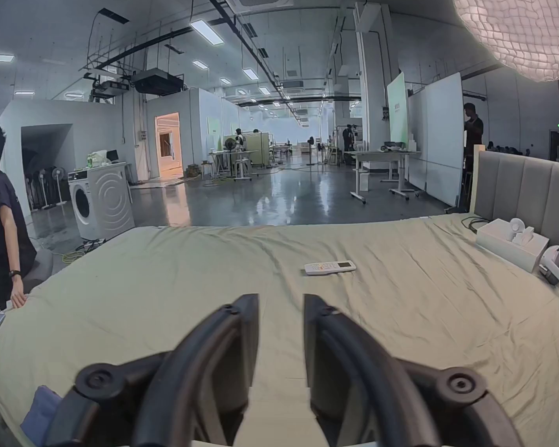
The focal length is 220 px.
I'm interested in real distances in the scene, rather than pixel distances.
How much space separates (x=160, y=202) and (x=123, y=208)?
76.56 inches

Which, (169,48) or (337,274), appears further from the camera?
(169,48)

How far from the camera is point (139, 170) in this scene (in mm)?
6362

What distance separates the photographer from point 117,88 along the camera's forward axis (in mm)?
4922

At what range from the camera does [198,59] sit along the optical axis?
570.5 cm

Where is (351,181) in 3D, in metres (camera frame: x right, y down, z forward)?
(1.547, -0.882, 4.584)

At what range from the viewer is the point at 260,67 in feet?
20.74

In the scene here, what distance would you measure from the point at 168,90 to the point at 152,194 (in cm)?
380.2

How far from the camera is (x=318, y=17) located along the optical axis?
442.3 centimetres

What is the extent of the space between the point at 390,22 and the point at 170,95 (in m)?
7.36

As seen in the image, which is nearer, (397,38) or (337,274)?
(337,274)

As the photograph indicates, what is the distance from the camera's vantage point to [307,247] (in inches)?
32.56

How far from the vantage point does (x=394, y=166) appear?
4.61 meters

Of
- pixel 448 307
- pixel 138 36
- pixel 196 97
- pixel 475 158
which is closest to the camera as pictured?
pixel 448 307

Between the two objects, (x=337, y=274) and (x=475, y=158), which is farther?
(x=475, y=158)

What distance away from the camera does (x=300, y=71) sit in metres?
6.48

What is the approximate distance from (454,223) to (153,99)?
853.3 cm

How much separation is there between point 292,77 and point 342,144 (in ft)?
10.09

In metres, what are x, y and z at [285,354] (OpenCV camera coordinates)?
(0.011, 0.256, 0.388)

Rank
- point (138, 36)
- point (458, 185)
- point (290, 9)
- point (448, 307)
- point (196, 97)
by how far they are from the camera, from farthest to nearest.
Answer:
point (196, 97)
point (290, 9)
point (138, 36)
point (458, 185)
point (448, 307)

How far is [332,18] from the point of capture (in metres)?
4.38

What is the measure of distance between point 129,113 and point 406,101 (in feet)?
25.64

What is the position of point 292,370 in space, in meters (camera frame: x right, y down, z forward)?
(0.021, 0.268, 0.351)
